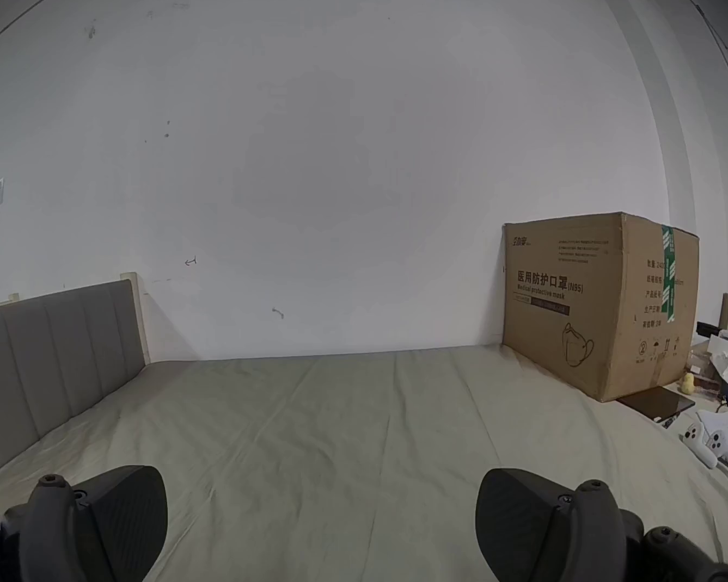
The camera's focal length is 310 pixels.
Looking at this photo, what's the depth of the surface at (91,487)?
4.6 centimeters, roughly.

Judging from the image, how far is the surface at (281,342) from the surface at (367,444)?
roughly 68.7 centimeters

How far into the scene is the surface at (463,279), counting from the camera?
Looks like 119.8 centimeters.

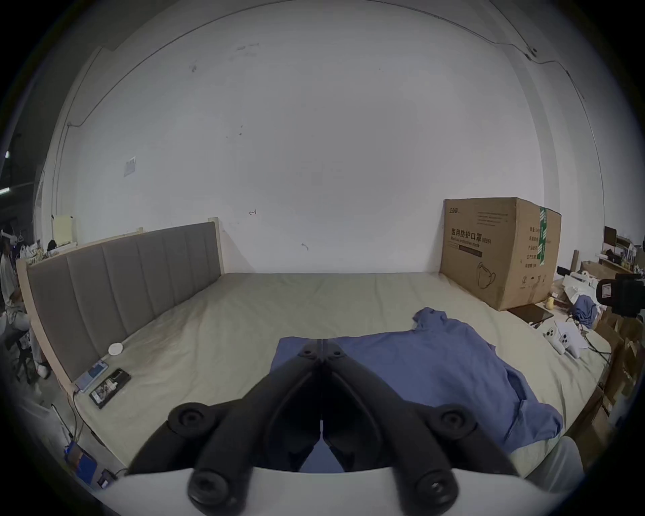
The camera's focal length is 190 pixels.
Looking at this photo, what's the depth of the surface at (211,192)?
111.6 centimeters, roughly.

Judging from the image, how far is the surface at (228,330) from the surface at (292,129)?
roughly 114.0 centimeters

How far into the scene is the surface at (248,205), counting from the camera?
Looks like 113.2 centimeters.

